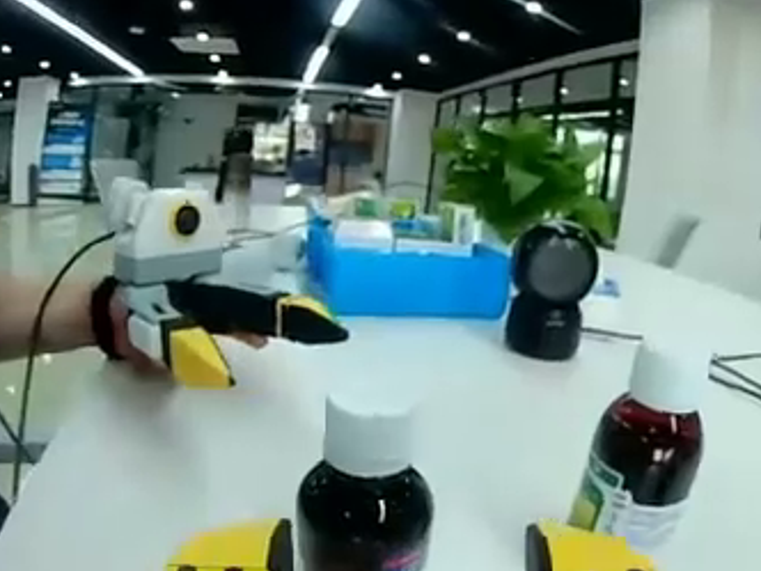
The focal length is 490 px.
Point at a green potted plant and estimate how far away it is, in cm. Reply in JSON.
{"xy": [526, 177], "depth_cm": 78.9}
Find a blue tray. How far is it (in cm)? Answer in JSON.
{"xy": [356, 280], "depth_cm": 54.0}
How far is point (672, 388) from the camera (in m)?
0.16
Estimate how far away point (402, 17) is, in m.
4.52
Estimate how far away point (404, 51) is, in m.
5.43
